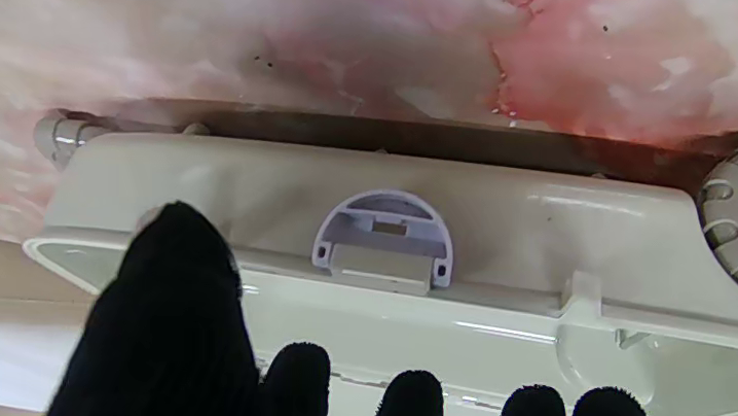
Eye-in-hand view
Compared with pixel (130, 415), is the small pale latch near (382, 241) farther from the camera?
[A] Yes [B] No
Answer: A
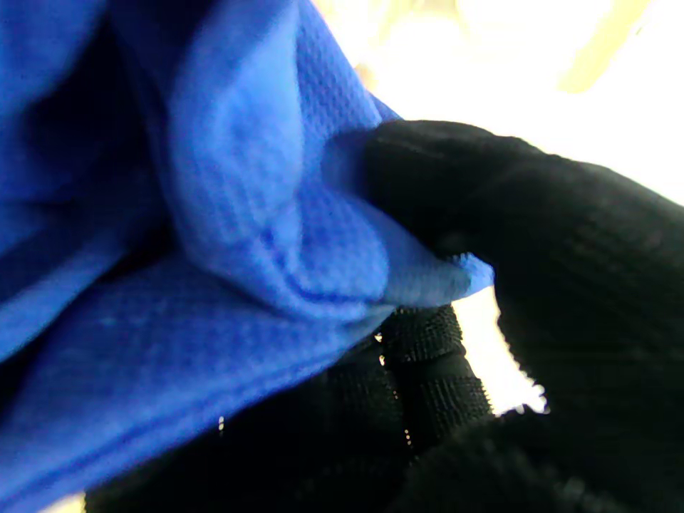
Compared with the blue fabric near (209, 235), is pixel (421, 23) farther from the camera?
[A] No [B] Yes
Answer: B
